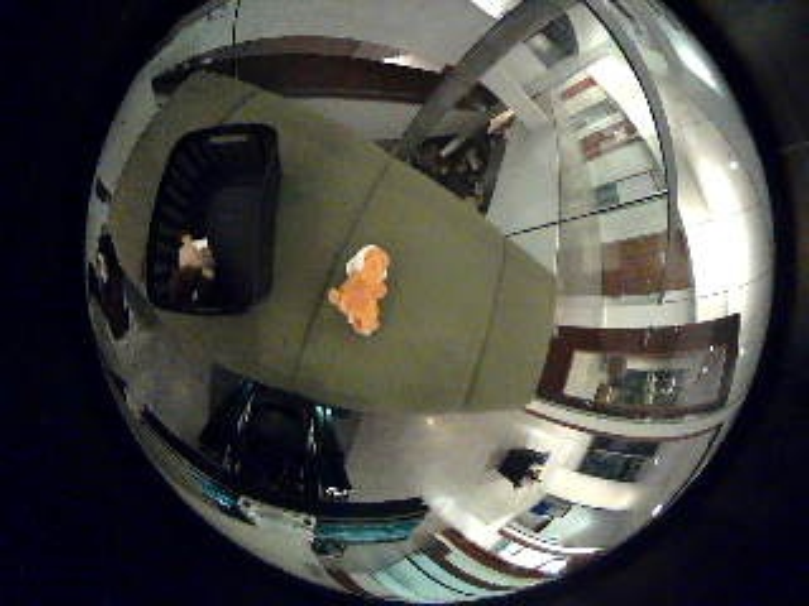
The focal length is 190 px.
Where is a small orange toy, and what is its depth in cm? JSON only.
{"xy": [357, 296], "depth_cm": 38.5}
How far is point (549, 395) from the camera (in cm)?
141.5
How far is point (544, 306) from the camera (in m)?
0.91
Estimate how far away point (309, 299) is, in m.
0.40
